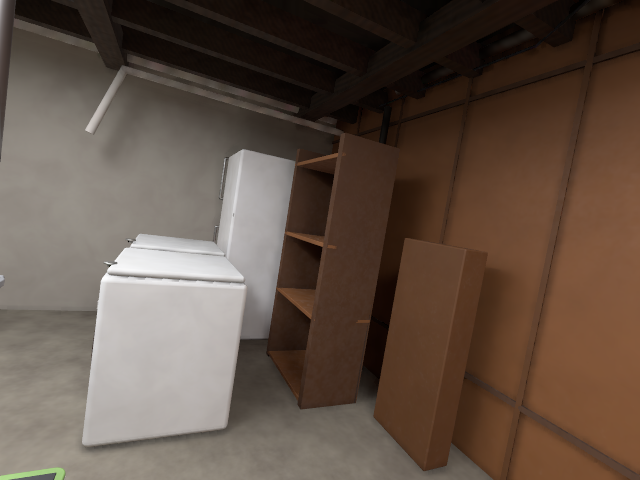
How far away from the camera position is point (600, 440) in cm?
142.9

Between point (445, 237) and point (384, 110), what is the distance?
1.394 metres

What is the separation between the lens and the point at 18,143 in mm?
2916

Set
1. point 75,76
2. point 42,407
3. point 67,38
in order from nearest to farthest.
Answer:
point 42,407, point 67,38, point 75,76

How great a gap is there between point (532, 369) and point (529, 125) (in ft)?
4.427

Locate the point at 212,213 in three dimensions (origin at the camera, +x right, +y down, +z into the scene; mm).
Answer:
(-1208, -298, 3678)

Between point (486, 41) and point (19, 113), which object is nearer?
point (486, 41)

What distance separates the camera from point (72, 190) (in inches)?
122.86

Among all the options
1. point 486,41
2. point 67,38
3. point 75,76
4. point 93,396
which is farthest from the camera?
point 75,76

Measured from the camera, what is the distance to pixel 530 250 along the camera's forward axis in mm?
1794

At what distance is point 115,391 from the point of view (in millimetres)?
1607

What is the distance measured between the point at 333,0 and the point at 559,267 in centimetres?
180.7

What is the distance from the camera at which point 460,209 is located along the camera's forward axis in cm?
225.4

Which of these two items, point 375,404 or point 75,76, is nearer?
point 375,404

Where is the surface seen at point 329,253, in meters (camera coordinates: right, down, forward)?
(0.062, 0.088, 2.143)

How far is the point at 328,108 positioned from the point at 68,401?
10.013 ft

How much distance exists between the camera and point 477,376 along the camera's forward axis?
6.537 feet

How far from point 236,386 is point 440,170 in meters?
2.184

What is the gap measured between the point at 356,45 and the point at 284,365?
8.330ft

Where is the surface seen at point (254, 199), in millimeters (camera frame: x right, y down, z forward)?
(-609, -377, 3045)

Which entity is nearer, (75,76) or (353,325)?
(353,325)

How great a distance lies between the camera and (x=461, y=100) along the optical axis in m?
2.335

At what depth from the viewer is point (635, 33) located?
4.872 ft
